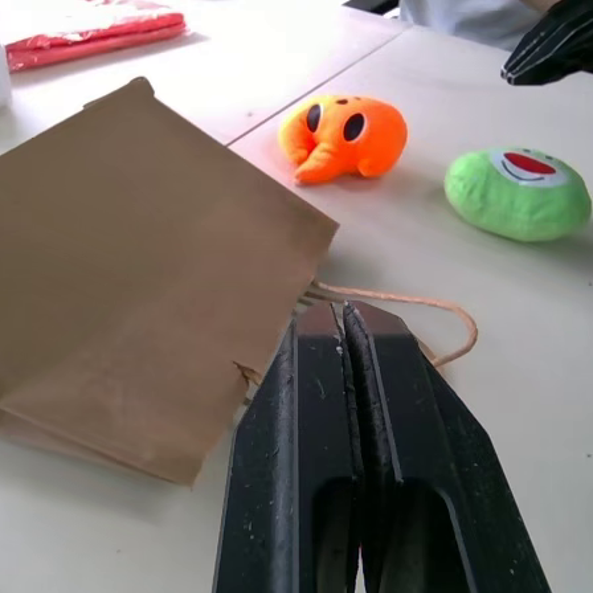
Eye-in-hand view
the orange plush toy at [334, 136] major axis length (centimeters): 10
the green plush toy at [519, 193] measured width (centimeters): 9
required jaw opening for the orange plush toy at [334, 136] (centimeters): 6
